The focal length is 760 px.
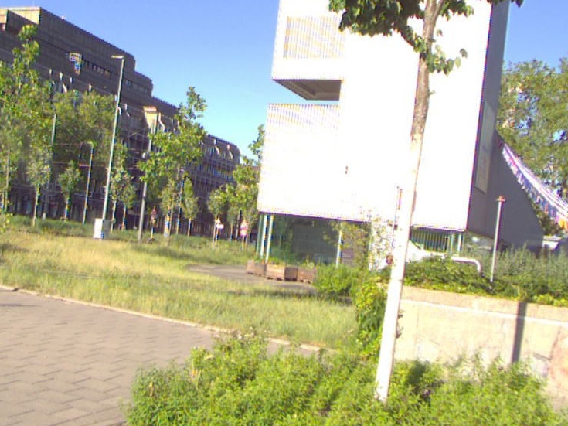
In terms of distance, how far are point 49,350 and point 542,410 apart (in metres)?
4.38

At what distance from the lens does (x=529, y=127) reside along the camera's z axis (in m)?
84.2

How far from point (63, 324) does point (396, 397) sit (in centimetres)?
450

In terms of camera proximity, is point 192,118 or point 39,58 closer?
point 39,58

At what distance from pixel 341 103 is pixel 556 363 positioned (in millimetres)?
27217

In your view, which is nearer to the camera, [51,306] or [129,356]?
[129,356]

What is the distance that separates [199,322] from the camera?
1037 centimetres

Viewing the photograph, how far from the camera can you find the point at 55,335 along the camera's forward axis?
7.97m

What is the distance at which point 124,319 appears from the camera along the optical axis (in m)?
10.0

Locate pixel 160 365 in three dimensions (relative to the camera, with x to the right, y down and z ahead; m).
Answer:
(-1.20, 1.41, 7.24)

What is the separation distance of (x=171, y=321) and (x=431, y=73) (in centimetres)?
601

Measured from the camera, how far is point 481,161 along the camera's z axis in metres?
34.1

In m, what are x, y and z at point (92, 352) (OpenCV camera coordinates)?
(-1.92, 1.34, 7.40)

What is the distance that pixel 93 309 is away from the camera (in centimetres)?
1062

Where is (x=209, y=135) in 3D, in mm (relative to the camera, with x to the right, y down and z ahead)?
(-3841, -3713, 38181)

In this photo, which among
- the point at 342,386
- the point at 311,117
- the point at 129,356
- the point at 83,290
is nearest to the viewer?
the point at 342,386

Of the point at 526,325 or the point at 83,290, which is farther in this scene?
the point at 83,290

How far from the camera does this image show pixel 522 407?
5.03m

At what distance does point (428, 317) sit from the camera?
905cm

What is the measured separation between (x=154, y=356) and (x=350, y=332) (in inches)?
166

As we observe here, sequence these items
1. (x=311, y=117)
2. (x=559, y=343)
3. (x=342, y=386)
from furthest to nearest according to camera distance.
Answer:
(x=311, y=117)
(x=559, y=343)
(x=342, y=386)

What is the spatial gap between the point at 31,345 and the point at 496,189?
111ft

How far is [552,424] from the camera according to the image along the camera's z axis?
464cm
